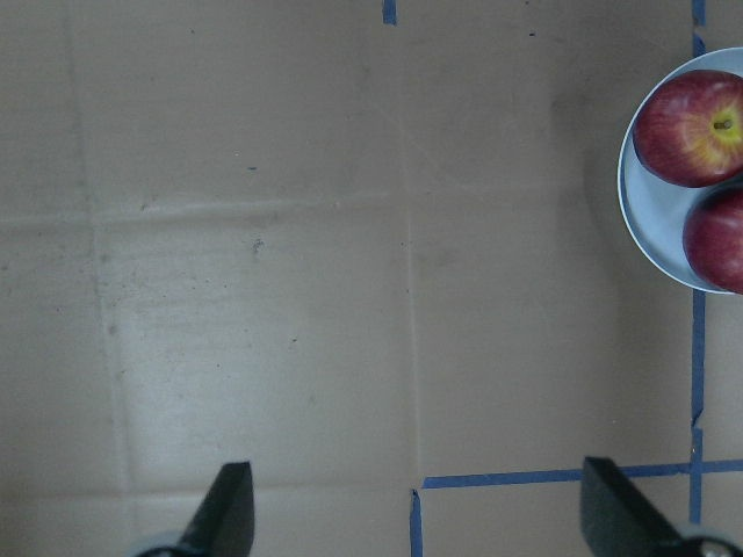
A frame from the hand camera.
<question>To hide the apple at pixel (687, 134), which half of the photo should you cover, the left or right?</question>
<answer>right</answer>
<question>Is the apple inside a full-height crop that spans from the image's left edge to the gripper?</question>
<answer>no</answer>
